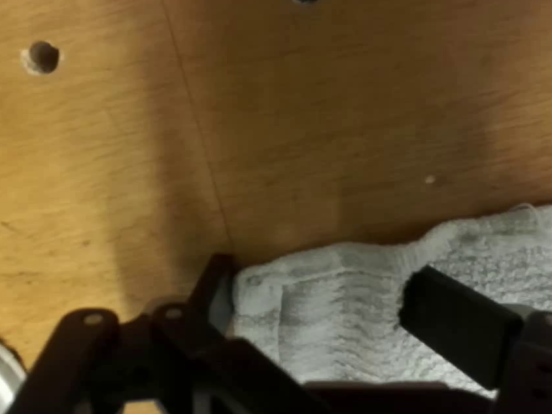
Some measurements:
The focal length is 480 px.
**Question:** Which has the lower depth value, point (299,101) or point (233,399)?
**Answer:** Point (233,399) is closer.

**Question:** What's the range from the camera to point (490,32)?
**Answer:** 0.138 m, roughly.

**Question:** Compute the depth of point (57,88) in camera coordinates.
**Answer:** 0.142 m from the camera.

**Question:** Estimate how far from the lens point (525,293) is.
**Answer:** 0.157 m.

